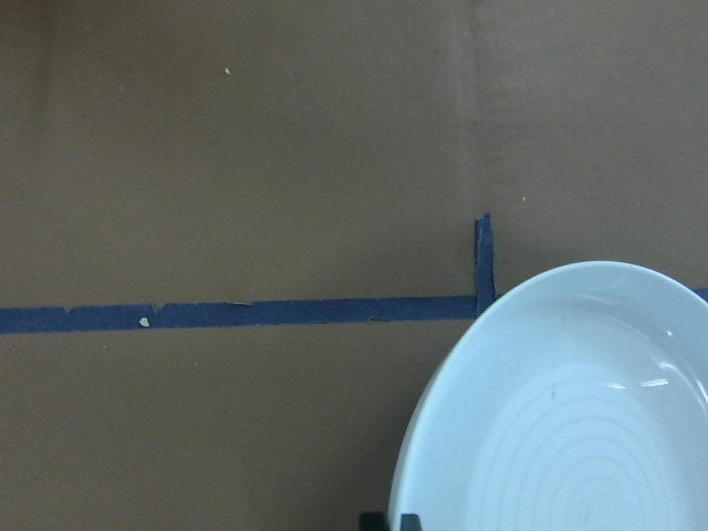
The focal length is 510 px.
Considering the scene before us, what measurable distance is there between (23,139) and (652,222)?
0.889ft

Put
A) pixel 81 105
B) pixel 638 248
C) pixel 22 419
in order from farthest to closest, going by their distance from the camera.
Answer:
1. pixel 638 248
2. pixel 81 105
3. pixel 22 419

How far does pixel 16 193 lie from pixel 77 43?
0.068 metres

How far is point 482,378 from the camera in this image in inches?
7.16

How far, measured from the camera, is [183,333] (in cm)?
19.9

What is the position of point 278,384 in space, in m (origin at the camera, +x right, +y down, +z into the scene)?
(-0.030, 0.045, 0.200)

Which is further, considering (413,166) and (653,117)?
(653,117)

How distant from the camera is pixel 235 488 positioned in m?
0.191

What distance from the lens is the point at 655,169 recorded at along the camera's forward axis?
0.239m

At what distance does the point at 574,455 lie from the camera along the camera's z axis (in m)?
0.192

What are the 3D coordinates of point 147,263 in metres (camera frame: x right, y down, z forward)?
(-0.081, -0.002, 0.202)

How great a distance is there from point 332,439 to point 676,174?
19.8 centimetres

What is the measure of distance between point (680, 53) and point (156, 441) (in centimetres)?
29.6

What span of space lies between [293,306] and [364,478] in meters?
0.072

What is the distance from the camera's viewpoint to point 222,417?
195mm

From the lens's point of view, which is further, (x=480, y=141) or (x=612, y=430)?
(x=480, y=141)

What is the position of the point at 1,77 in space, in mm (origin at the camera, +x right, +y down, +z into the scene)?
(-144, -78, 208)

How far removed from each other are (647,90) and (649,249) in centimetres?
7.9

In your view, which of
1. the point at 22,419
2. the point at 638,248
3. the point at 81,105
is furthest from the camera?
the point at 638,248

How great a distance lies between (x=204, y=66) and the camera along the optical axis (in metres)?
0.220

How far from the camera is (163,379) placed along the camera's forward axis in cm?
19.5

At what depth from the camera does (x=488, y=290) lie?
21.8 centimetres

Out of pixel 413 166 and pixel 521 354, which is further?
pixel 413 166
